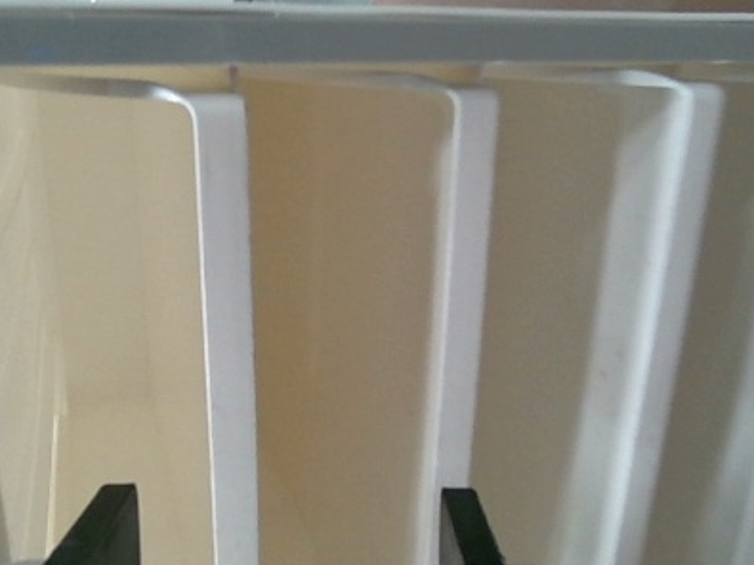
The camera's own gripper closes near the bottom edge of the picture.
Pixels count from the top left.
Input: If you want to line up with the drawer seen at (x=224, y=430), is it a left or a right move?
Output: Left, no doubt.
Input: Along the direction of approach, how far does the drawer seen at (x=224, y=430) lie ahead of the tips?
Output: Roughly 3.0 centimeters ahead of the tips.
